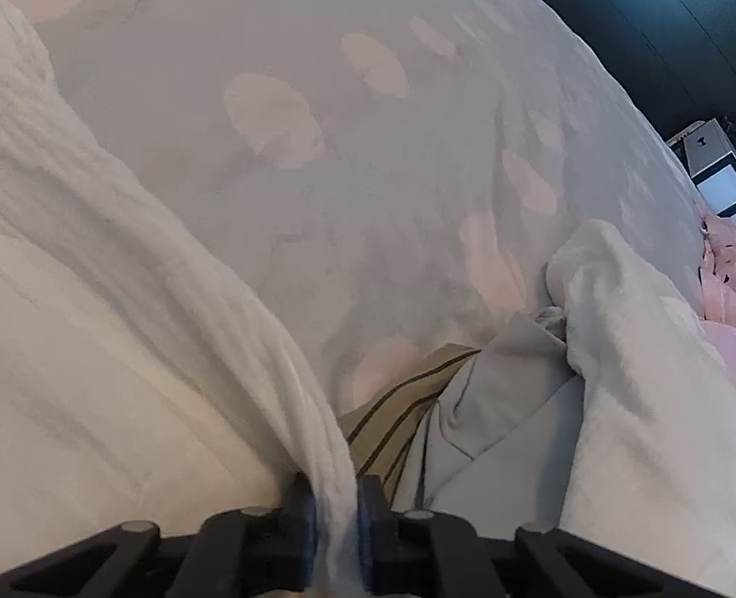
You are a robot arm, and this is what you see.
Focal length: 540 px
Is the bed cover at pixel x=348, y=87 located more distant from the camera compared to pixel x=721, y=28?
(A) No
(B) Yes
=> A
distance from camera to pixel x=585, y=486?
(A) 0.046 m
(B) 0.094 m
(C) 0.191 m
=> C
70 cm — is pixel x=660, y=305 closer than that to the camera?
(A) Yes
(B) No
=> A
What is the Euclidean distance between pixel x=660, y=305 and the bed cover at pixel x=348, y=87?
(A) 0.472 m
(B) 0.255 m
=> B
